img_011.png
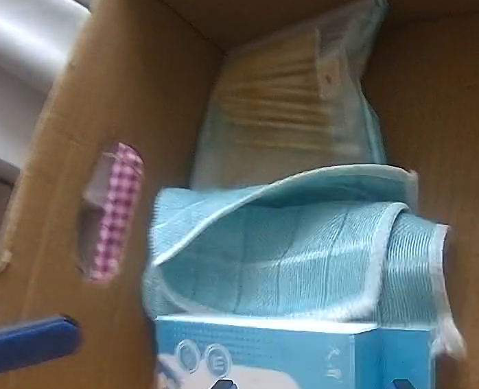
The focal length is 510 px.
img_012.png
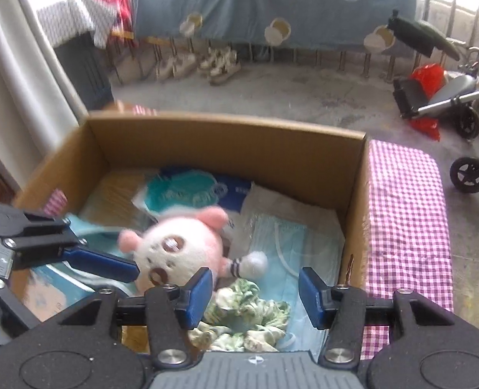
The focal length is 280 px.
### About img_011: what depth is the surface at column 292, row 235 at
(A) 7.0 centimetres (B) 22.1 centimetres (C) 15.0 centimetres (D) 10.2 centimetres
B

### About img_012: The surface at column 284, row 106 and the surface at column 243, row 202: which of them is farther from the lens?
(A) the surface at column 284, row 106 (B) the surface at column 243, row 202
A

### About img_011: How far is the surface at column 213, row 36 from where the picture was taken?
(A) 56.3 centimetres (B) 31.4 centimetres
B

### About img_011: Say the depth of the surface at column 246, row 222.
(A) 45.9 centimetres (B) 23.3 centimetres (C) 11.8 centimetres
B

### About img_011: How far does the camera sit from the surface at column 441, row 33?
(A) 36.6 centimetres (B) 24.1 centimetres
B

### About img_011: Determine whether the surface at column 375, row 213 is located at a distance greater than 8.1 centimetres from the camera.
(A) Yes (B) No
A

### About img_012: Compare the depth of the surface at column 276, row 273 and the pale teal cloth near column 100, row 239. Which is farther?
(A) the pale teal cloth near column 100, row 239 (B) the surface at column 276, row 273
A

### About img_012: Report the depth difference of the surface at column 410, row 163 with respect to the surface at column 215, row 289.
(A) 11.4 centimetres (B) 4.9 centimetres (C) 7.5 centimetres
A

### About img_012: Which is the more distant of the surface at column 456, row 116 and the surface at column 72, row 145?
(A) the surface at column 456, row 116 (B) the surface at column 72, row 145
A

